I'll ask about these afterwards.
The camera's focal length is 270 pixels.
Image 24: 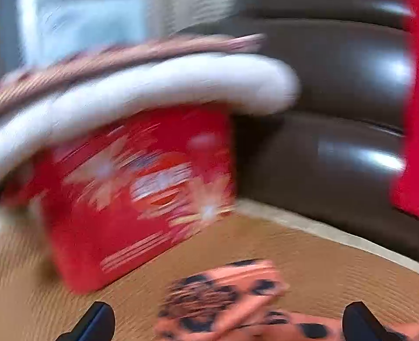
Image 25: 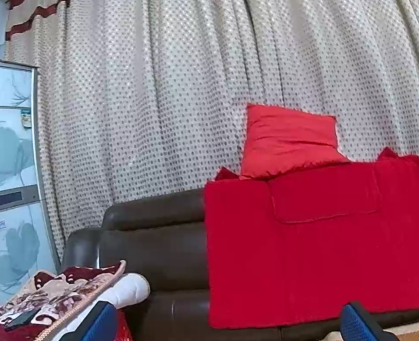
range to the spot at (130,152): 47.4 inches.
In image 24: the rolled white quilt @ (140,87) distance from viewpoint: 9.9 inches.
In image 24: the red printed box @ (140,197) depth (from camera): 12.8 inches.
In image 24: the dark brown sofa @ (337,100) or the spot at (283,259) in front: The spot at (283,259).
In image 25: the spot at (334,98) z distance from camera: 46.2 inches.
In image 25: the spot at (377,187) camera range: 32.1 inches.
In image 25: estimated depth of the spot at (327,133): 44.4 inches.
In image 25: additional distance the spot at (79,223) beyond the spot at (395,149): 7.0 inches.
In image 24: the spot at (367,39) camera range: 16.7 inches.
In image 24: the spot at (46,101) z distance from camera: 7.7 inches.
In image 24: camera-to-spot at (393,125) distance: 15.2 inches.
